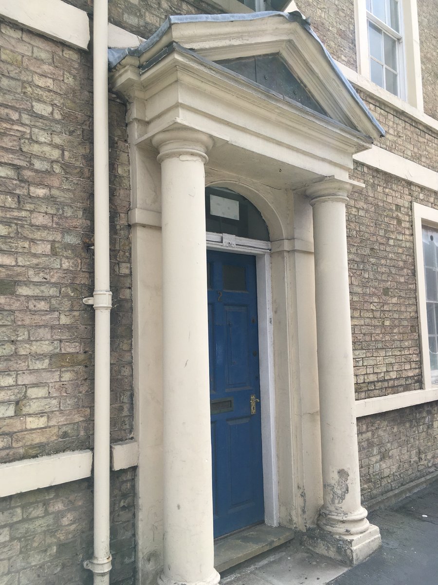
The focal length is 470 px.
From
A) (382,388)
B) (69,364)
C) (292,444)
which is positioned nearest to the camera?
(69,364)

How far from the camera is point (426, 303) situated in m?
5.97

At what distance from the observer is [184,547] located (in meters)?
2.71

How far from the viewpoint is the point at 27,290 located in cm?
266

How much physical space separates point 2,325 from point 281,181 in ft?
8.05

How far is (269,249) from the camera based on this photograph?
424cm

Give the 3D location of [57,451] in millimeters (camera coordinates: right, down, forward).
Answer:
(-925, 909, 2705)

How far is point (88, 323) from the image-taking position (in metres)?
2.89

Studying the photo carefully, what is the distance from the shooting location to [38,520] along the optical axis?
2.60 m

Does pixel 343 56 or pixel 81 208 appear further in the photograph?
pixel 343 56

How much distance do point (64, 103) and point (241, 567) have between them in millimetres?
3483

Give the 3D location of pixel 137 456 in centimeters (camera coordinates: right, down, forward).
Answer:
(-51, 102, 295)

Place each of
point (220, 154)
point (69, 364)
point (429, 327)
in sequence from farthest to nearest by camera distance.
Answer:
point (429, 327)
point (220, 154)
point (69, 364)

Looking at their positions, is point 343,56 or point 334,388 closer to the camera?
point 334,388

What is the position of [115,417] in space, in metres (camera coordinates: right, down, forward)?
(-0.65, 0.78, 2.95)

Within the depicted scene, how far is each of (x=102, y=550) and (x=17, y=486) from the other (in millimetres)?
624

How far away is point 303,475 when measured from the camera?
396cm

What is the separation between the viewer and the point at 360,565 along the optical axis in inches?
143

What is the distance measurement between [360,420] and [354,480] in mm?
985

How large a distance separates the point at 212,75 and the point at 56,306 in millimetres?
1683

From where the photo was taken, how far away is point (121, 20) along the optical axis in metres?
3.27

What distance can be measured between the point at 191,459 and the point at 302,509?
1.67 metres
